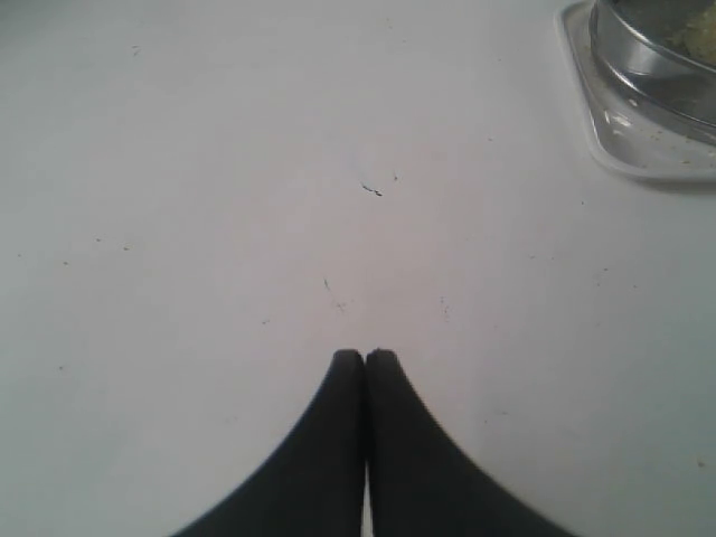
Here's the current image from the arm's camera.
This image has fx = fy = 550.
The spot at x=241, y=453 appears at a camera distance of 22.4 cm.
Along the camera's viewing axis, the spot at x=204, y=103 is 39.4 cm out.
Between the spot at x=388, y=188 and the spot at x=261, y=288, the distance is 9.5 cm.
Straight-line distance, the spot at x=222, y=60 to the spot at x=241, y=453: 31.3 cm.
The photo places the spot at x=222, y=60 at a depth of 43.1 cm.
